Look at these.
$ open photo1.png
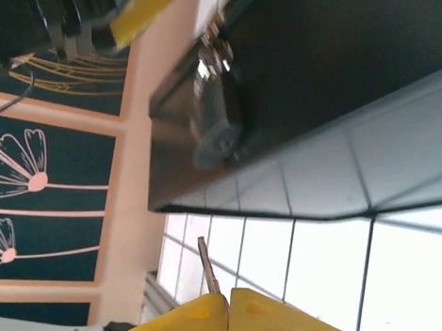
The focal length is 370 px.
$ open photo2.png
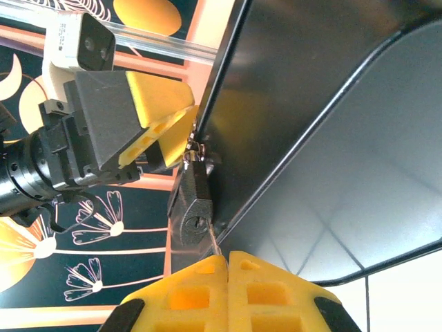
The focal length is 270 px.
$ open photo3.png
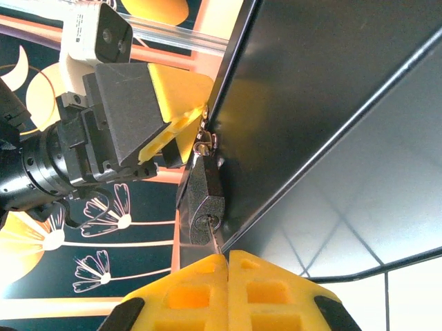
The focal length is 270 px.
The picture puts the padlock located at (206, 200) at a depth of 15.9 centimetres.
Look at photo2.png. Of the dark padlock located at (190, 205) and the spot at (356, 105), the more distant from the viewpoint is the dark padlock located at (190, 205).
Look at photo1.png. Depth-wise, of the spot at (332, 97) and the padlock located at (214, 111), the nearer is the spot at (332, 97).
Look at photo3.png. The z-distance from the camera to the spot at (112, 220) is 71.3 centimetres.
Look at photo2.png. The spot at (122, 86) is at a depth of 15.5 centimetres.
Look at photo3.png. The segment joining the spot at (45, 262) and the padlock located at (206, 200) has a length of 68.4 centimetres.
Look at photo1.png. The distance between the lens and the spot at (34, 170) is 71.1 centimetres.
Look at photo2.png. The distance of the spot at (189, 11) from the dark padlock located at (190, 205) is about 71.2 centimetres.
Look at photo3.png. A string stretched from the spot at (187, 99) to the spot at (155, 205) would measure 63.1 centimetres.
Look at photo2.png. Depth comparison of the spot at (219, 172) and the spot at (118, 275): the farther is the spot at (118, 275).
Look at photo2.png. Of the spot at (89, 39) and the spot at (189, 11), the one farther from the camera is the spot at (189, 11).
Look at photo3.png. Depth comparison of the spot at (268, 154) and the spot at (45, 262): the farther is the spot at (45, 262).
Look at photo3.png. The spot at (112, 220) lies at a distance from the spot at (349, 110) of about 72.7 centimetres.
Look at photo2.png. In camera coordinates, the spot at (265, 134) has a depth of 10.6 centimetres.
